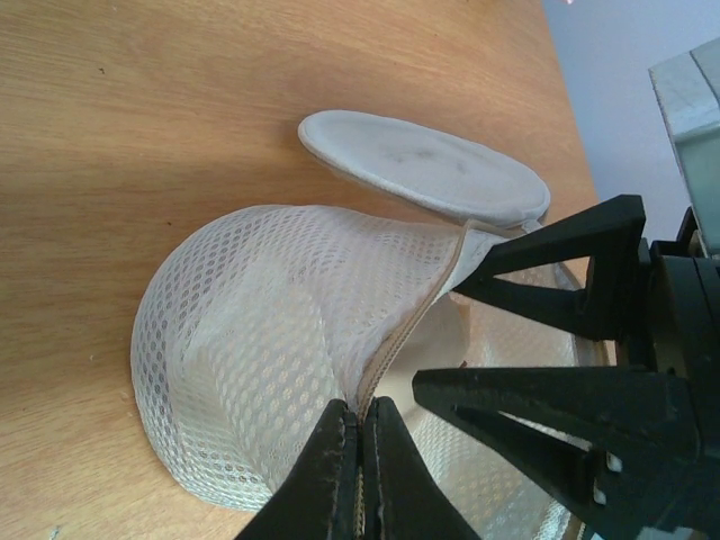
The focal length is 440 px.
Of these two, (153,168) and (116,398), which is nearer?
(116,398)

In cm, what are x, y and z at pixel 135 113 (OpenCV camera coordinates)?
(-11.2, -7.8, 22.2)

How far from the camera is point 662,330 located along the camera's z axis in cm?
13.5

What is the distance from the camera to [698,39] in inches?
23.64

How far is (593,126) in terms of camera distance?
69.5 centimetres

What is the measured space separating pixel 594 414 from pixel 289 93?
26.2 centimetres

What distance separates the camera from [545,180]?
0.561 m

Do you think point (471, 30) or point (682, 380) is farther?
point (471, 30)

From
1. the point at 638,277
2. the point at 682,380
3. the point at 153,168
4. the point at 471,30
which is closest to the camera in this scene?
the point at 682,380

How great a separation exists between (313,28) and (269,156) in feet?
0.403

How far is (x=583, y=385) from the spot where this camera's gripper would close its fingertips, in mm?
67

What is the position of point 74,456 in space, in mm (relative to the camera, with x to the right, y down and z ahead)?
(-114, 76, 176)

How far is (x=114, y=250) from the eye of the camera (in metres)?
0.202

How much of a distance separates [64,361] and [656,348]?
220mm

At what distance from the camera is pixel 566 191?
0.605 m

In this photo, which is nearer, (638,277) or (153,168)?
(638,277)

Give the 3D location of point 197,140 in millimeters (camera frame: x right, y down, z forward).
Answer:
(-88, -70, 243)

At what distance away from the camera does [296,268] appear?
0.175 meters

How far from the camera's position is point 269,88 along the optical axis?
0.938 ft

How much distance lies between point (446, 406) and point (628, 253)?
0.297 feet

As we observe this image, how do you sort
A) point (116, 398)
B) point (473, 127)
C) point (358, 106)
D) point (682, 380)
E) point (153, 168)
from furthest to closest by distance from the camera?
point (473, 127) > point (358, 106) > point (153, 168) > point (116, 398) > point (682, 380)

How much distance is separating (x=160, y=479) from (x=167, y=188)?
13.9 cm

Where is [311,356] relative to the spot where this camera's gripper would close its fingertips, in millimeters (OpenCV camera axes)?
(-15, -5, 48)

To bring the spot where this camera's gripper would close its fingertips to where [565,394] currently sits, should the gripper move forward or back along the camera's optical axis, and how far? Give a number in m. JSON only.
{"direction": "forward", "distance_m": 0.026}

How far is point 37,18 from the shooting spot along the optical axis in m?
0.201

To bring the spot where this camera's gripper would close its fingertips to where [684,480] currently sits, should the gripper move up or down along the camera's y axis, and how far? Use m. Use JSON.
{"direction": "down", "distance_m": 0.022}

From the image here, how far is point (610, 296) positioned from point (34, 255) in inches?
9.37
